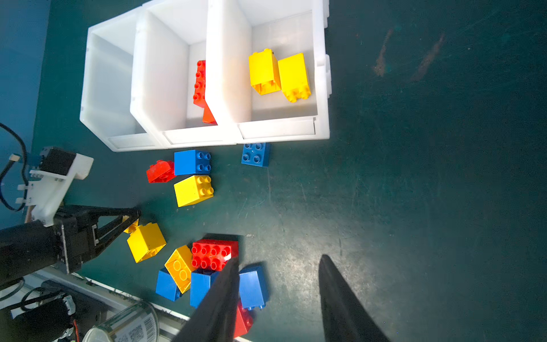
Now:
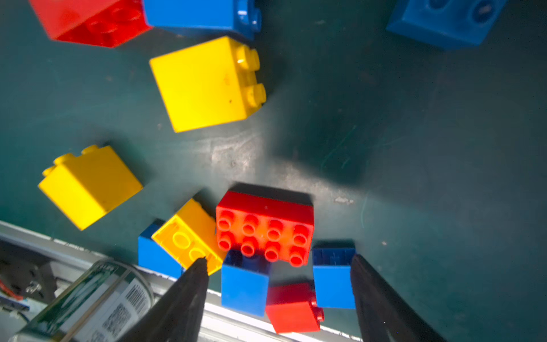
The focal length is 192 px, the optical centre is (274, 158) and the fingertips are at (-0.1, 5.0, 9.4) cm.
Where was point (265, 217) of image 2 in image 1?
[212, 244]
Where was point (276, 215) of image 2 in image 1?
[216, 243]
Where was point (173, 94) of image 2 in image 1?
[178, 194]
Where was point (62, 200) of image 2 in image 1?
[133, 247]
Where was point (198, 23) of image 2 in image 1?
[186, 172]
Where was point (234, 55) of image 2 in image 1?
[196, 179]
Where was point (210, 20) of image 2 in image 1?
[189, 171]
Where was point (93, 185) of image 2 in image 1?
[147, 237]
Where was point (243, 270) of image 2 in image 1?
[199, 274]
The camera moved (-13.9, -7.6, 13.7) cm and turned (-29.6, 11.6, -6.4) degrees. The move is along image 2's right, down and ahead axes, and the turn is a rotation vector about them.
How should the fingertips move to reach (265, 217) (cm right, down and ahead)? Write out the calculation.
In image 1: (212, 244)
Lens distortion: small
Corrected for the turn = (212, 244) rotated by (29.6, -11.6, 6.4) degrees = (168, 133)
Shift in x = 168 − 265 = -97 px
Pixels from centre = 168 − 274 = -106 px
Depth = (focal length × move right − pixels from centre × move ahead) / shift = (192 × (-13.9) − (-106) × 13.7) / (-97) = (-2668.8 − (-1452.2)) / (-97) = -1216.6 / (-97) = 12.5 cm
Right of the camera ≈ -0.6 cm
Down from the camera ≈ 3.6 cm
From the fingertips = (right, down, depth) − fingertips = (-0.6, 3.6, 12.5) − (-0.1, 5.0, 9.4) = (-0.5, -1.4, 3.1) cm
Between the fingers? no
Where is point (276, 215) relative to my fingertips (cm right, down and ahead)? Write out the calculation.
In image 1: (216, 243)
Lens distortion: small
Corrected for the turn = (216, 243) rotated by (29.6, -11.6, 6.4) degrees = (172, 132)
Shift in x = 172 − 276 = -104 px
Pixels from centre = 172 − 274 = -102 px
Depth = (focal length × move right − pixels from centre × move ahead) / shift = (192 × (-13.9) − (-102) × 13.7) / (-104) = (-2668.8 − (-1397.4)) / (-104) = -1271.4 / (-104) = 12.2 cm
Right of the camera ≈ 0.1 cm
Down from the camera ≈ 3.4 cm
From the fingertips = (right, down, depth) − fingertips = (0.1, 3.4, 12.2) − (-0.1, 5.0, 9.4) = (0.2, -1.6, 2.8) cm
Between the fingers? no
